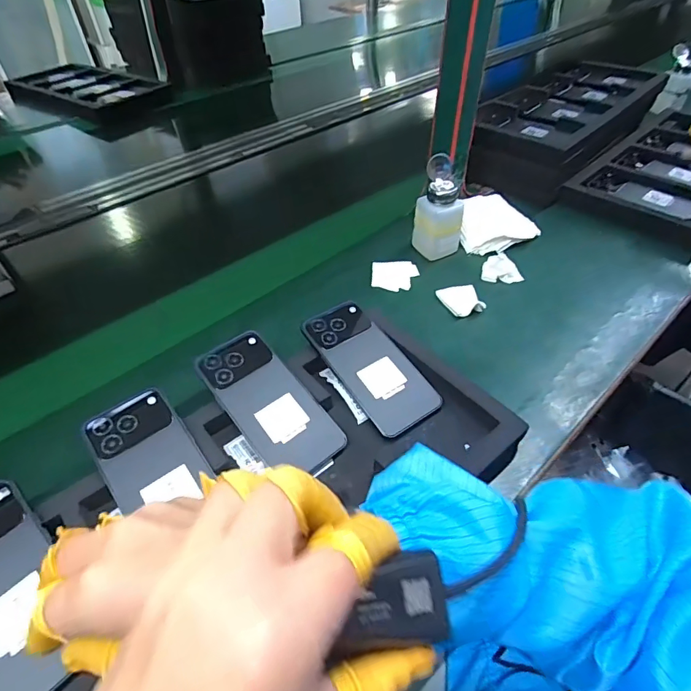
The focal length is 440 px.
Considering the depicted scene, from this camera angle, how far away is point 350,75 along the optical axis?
7.152 feet

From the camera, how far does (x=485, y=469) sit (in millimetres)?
403

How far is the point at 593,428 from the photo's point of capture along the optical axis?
29.43 inches

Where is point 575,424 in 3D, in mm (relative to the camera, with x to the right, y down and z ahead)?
(234, 80, 450)

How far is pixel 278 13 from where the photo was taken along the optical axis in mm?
1944

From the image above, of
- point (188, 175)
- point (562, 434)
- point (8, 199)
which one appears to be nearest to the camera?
point (562, 434)

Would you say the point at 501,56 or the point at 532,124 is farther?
the point at 501,56

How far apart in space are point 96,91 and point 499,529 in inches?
52.36

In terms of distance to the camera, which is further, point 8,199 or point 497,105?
point 8,199

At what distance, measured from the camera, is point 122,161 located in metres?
2.389

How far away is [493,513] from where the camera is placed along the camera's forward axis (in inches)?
8.93

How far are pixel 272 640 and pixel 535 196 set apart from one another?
746 millimetres

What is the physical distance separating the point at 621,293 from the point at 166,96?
1.151 meters

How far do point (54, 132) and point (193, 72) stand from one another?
1.446 meters

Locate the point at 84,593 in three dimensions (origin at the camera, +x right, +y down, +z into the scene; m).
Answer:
(-0.106, 0.101, 0.181)

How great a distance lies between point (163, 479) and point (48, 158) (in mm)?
2448

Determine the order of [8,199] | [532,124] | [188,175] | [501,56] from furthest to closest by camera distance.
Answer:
[501,56], [8,199], [188,175], [532,124]

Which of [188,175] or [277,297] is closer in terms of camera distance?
[277,297]

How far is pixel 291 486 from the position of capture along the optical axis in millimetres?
163

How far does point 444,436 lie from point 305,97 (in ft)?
7.392

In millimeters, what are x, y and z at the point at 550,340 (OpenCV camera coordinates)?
(247, -6, 534)

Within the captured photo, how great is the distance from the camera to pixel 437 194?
58.7cm

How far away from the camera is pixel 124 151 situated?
2.365 metres
